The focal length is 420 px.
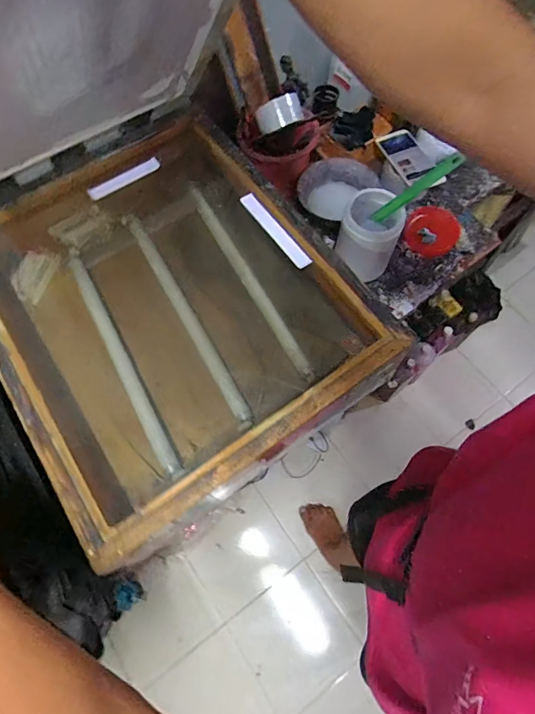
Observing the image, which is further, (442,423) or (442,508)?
(442,423)

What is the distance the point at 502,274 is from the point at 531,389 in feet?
1.350

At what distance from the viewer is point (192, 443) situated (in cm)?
66.6

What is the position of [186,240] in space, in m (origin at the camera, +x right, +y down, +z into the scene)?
(-0.158, -0.226, 0.808)

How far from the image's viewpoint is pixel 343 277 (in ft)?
2.028

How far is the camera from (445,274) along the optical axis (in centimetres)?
77.2

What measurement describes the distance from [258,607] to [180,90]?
4.352 ft

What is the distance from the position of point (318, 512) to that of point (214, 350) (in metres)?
0.857

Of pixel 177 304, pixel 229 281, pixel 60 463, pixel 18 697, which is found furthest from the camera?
pixel 229 281

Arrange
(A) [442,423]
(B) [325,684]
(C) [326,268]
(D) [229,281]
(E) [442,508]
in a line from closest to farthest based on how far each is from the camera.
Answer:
(E) [442,508], (C) [326,268], (D) [229,281], (B) [325,684], (A) [442,423]

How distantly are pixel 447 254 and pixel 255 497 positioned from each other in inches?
37.68

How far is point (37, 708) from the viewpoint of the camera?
26.4cm

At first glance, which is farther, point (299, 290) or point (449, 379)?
point (449, 379)

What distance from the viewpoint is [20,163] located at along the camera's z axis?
630mm

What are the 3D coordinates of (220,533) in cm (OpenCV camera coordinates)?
(-15.3, 57.3, 135.0)

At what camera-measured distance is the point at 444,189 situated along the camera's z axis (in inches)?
32.32

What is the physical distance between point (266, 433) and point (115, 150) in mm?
584

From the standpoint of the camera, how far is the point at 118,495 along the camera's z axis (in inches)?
24.39

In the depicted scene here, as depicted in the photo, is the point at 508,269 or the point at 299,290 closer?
the point at 299,290

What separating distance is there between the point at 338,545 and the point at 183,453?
0.789m

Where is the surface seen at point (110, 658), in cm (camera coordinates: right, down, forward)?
(-44.2, 84.6, 116.9)

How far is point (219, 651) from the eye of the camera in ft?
3.905

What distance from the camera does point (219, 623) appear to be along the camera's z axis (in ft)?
4.252
